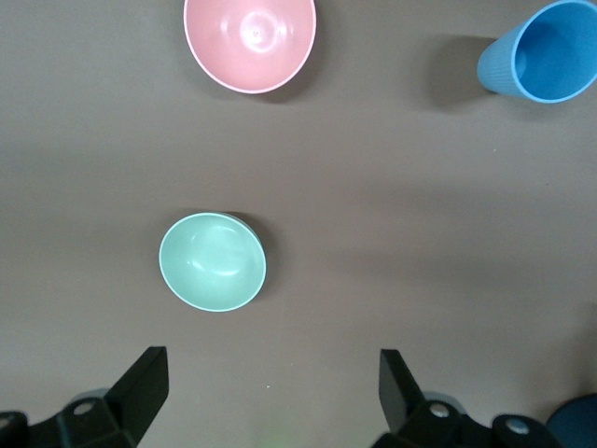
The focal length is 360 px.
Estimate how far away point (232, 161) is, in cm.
46.3
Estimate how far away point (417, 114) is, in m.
0.43
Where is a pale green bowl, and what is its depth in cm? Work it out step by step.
Position in the image: (212, 256)
Endpoints: (159, 262), (265, 262)
Span in the image = 265 − 159 = 106 px
Real span ≈ 13.4 cm
Distance from the camera = focal length × real span ÷ span in the image = 360 × 13.4 ÷ 106 = 45.5 cm
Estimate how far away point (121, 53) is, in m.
0.43
